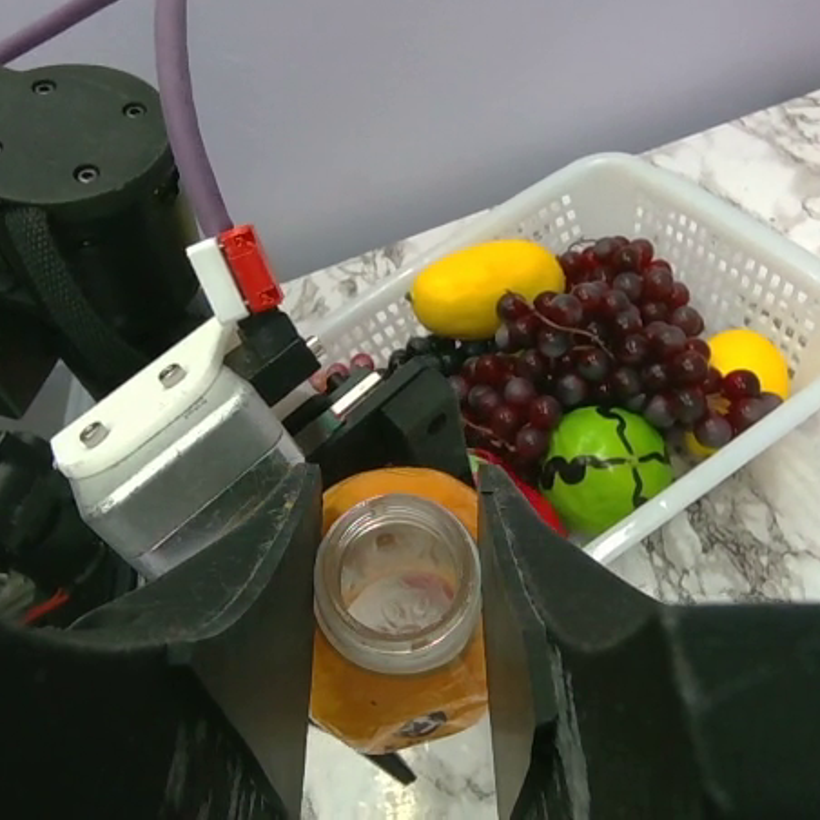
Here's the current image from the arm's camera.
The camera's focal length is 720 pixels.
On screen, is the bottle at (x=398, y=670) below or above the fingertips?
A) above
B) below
B) below
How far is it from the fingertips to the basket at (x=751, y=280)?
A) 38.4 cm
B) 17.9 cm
A) 38.4 cm
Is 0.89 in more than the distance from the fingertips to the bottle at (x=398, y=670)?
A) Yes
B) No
B) No
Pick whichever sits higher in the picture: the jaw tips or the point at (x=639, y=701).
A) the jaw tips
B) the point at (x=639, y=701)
A) the jaw tips
